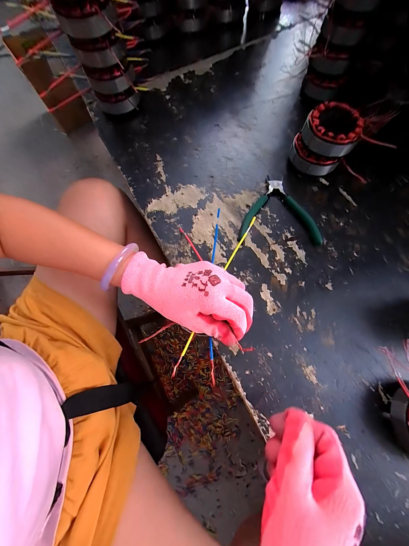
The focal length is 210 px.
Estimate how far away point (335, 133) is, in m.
0.32
